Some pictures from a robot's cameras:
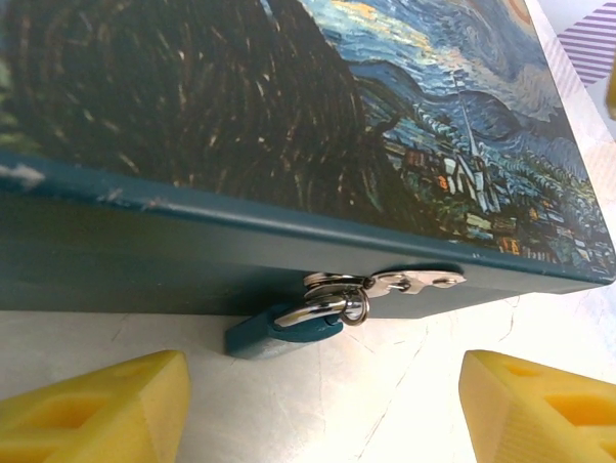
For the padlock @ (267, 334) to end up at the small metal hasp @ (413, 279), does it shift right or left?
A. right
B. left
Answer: A
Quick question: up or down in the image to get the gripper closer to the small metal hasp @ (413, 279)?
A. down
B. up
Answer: B
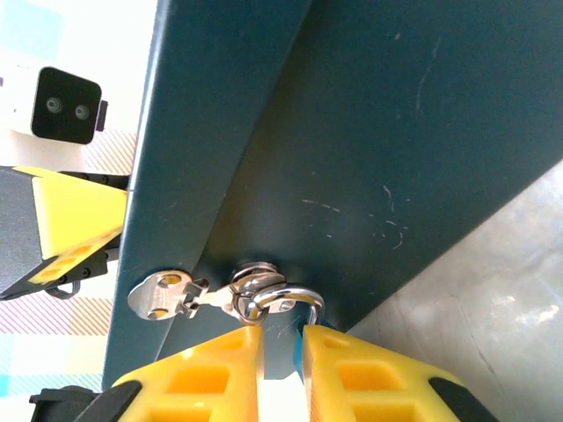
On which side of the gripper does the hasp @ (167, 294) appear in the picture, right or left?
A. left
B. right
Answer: A
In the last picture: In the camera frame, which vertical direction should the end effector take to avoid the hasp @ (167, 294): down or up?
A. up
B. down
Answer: B
